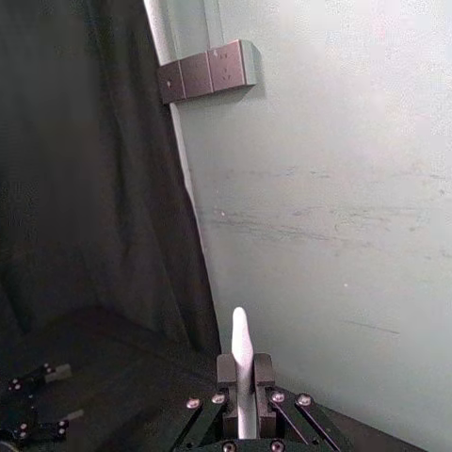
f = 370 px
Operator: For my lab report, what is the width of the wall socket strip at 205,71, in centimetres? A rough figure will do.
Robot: I'd say 9cm.
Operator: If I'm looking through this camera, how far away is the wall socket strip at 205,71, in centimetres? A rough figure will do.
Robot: It's about 80cm away.
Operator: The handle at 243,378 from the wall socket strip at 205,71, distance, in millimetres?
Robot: Roughly 768mm.
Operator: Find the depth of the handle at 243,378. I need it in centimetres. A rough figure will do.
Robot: That's 15cm.
